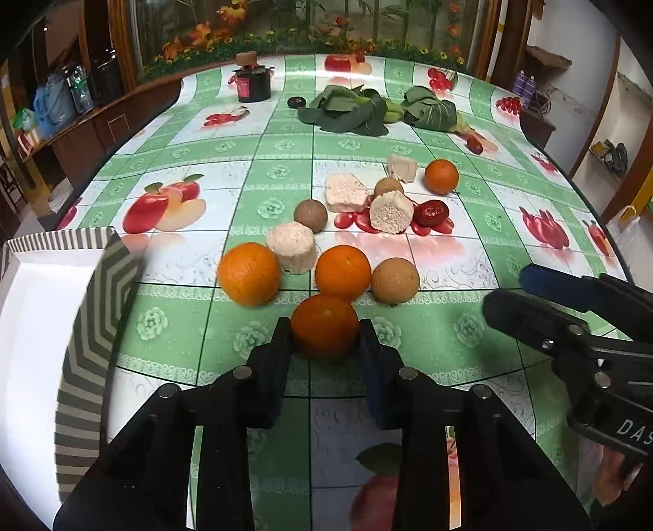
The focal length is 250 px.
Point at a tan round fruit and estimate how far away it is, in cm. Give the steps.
Location: (395, 280)
Opposite edges: (370, 288), (418, 273)
Span in pixels = √((418 - 370)² + (288 - 273)²) = 50 px
Physical span ≈ 2.8 cm
Distance = focal length × physical span / span in pixels = 250 × 2.8 / 50 = 14.0 cm
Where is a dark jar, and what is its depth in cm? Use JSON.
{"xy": [254, 83], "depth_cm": 31.4}
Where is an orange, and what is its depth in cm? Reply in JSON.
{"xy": [325, 325], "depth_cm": 10.4}
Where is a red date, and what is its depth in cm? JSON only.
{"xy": [432, 213], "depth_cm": 16.8}
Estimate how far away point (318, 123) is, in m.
0.276
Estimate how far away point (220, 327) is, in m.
0.129
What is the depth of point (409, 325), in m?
0.135
